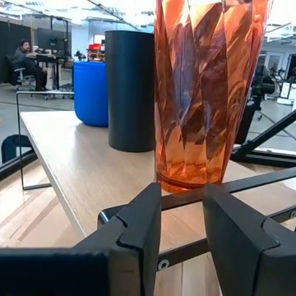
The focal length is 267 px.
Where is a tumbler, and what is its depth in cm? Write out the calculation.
Pixel: (209, 91)
Edges: (155, 96), (245, 96)
Apparent size = 245 - 155 = 90 px
True size: about 6.8 cm
Depth = focal length * true size / apparent size = 267 * 6.8 / 90 = 20.2 cm
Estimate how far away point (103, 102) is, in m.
0.386
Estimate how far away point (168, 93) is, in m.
0.198
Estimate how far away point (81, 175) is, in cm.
23.7
